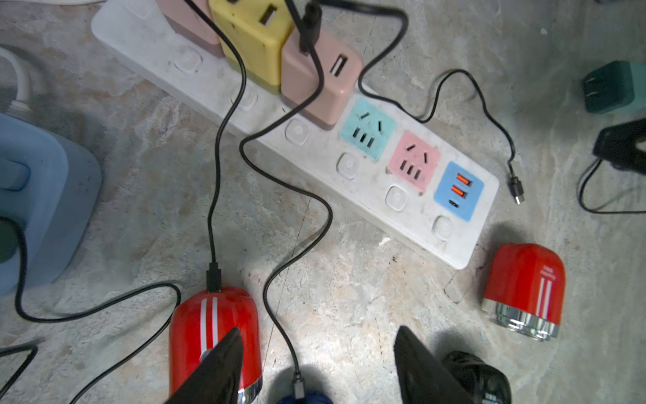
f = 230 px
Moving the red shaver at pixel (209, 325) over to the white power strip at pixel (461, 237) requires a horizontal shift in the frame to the right.
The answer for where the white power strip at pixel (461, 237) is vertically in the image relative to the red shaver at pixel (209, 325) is up.
